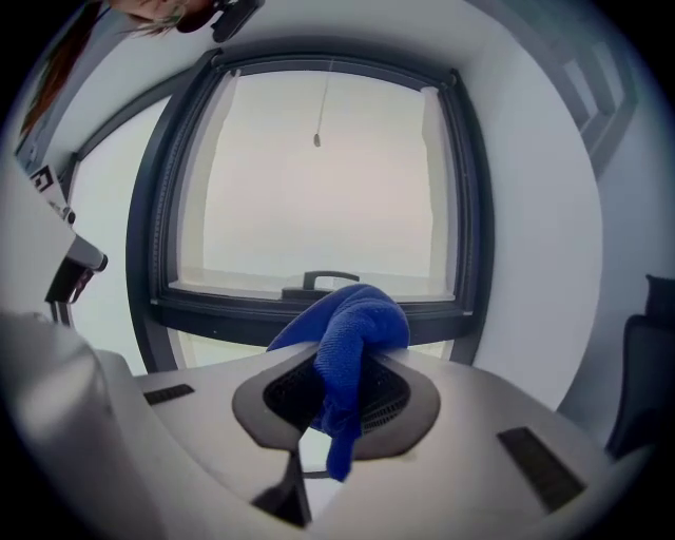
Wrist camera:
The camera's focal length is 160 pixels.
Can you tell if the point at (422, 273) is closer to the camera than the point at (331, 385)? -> No
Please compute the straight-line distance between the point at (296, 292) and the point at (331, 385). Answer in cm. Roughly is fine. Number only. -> 28
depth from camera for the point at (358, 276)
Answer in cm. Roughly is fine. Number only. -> 36
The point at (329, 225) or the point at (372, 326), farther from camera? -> point at (329, 225)
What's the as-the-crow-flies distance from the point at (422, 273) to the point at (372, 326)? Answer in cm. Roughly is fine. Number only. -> 38
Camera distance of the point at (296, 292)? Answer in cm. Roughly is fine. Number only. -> 34
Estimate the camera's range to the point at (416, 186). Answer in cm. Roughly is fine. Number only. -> 39
